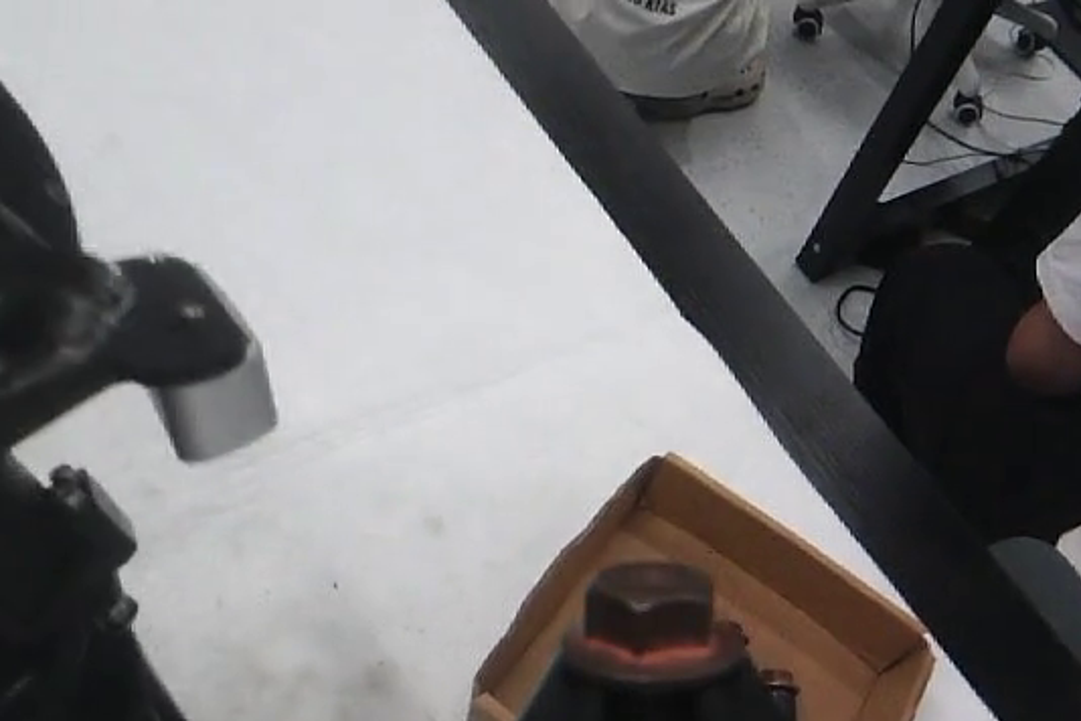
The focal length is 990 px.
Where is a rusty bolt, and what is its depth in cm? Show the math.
Position in the image: (640, 606)
Opposite edges: (586, 608), (713, 608)
Size in pixels = 713 - 586 = 127 px
Physical size ≈ 1.4 cm
Depth = focal length · physical size / size in pixels = 990 · 1.4 / 127 = 10.9 cm
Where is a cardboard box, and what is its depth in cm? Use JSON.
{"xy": [857, 653], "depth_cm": 48.5}
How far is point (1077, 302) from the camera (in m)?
0.708
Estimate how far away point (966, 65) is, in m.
2.054
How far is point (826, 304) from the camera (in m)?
1.678
